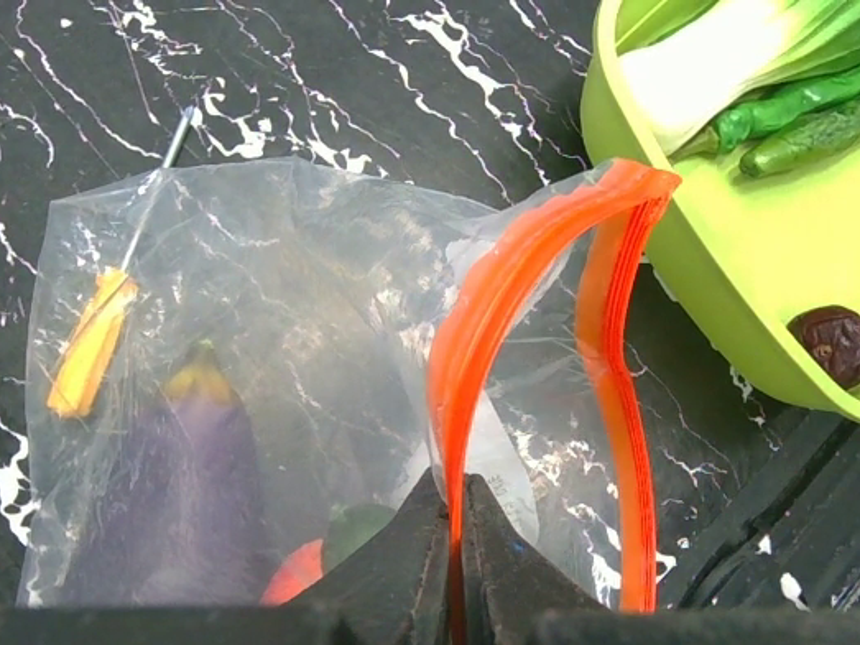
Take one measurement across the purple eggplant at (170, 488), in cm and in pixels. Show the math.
Real span ≈ 7.2 cm
Edges: (113, 465), (262, 525)
Apparent span = √((262 - 113)² + (525 - 465)²) = 161 px
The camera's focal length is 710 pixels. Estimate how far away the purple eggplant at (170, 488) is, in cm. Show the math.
Distance from the camera = focal length · real span / apparent span = 710 · 7.2 / 161 = 31.8 cm
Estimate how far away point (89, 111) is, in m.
0.340
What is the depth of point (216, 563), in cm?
32.5
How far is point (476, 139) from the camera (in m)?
0.397
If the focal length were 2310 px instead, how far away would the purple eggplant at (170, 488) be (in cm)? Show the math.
Distance from the camera = focal length · real span / apparent span = 2310 · 7.2 / 161 = 103.3 cm
